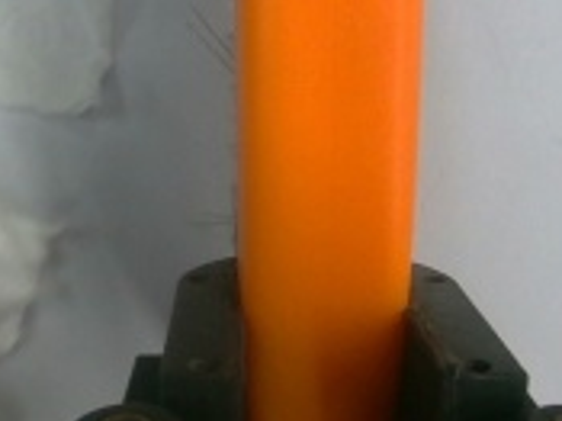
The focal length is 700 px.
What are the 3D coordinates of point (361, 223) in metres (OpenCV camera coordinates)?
(0.010, 0.002, 0.086)

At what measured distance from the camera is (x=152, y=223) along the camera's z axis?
153mm

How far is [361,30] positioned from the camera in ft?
0.272

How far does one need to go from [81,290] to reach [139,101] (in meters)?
0.043

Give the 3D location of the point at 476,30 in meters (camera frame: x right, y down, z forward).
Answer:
(0.051, -0.047, 0.193)

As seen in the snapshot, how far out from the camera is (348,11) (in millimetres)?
82

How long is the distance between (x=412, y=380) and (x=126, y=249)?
0.272 feet

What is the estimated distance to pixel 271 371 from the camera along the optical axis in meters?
0.089

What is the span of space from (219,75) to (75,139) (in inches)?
1.43

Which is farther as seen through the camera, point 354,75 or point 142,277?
point 142,277

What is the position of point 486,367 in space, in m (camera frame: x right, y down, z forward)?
(0.023, 0.017, 0.077)

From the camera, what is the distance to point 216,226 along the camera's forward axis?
6.24 inches

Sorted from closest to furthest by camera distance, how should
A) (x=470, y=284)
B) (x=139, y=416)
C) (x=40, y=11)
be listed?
(x=139, y=416), (x=40, y=11), (x=470, y=284)

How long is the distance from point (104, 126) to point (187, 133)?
0.019 meters

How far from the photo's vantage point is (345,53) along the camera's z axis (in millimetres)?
83

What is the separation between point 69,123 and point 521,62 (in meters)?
0.123

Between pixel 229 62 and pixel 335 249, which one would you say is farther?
pixel 229 62

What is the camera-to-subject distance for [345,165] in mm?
85

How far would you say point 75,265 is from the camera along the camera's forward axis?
14.7 centimetres

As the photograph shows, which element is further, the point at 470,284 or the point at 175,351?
the point at 470,284

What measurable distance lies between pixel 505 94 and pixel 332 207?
126 millimetres

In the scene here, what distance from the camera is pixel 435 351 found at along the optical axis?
80mm

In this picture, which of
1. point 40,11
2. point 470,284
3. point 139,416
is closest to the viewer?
point 139,416
